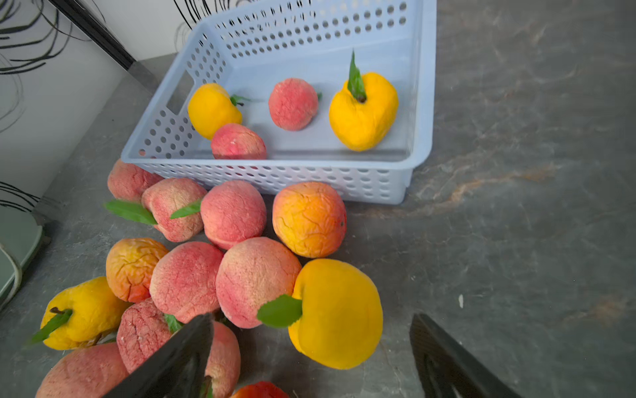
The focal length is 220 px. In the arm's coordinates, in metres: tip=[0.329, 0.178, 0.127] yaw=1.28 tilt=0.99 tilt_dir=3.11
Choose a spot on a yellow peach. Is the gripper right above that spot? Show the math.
Yellow peach: at (339, 310)
Going straight down, the gripper lands at: (343, 323)
Gap right in the picture ≈ -0.002 m
Gap up in the picture ≈ 0.007 m
Picture right, in the arm's axes = (cos(yaw), sin(yaw)) = (cos(1.28), sin(1.28)) = (0.287, 0.958)
Picture up, in the arm's axes = (-sin(yaw), cos(yaw)) = (-0.958, 0.287)
Move = gap right × picture right + gap up × picture up = -0.002 × (0.287, 0.958) + 0.007 × (-0.958, 0.287) = (-0.007, 0.000) m
Goal = tip + move = (0.329, 0.178) + (-0.007, 0.000) = (0.322, 0.178) m
Distance to move = √((-0.007)² + 0.000²) = 0.007 m
Lined up (within 0.02 m)? 0.007 < 0.02, so yes
